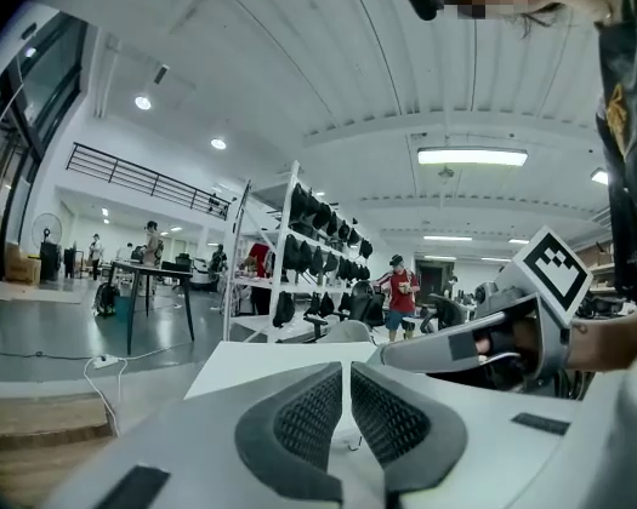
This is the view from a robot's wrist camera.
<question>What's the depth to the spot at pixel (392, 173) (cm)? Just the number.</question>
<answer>268</answer>
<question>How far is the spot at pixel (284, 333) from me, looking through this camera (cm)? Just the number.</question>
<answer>136</answer>
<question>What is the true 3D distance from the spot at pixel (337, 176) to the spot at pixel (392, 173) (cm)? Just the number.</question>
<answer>93</answer>
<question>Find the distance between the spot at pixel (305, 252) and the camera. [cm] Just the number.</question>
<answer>147</answer>
